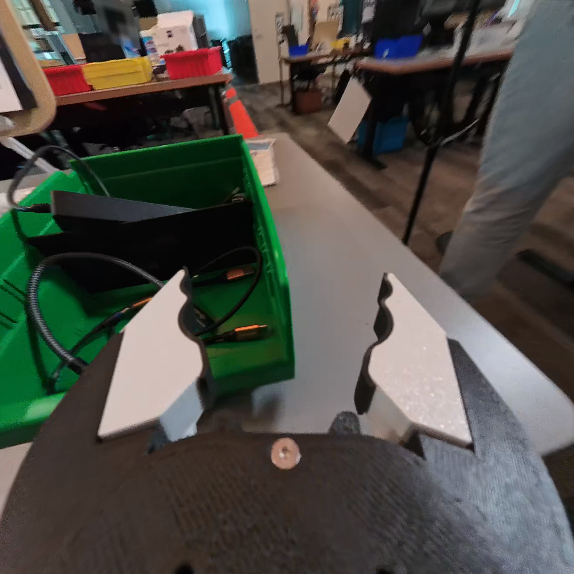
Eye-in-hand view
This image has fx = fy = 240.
As the crow flies, the black hub @ (118, 206) to the spot at (486, 83) is 315.1 centimetres.
The spot at (486, 334) and the spot at (257, 567) sit about 23.4 centimetres from each other.
The estimated depth of the black hub @ (118, 206) from the camera is 21.3 centimetres.
The spot at (566, 473) and the spot at (333, 55) sit about 440.1 centimetres from each other.
